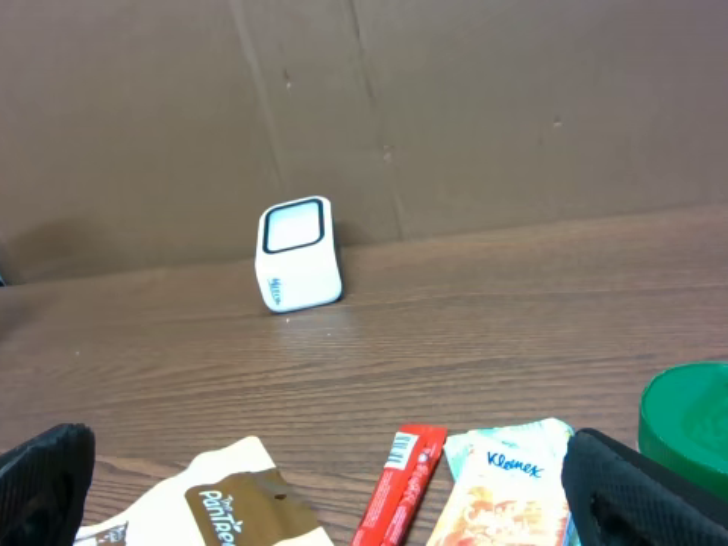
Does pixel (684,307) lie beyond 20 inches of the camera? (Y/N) N
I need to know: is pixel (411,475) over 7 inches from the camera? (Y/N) Y
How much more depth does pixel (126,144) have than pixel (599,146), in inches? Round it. 6 inches
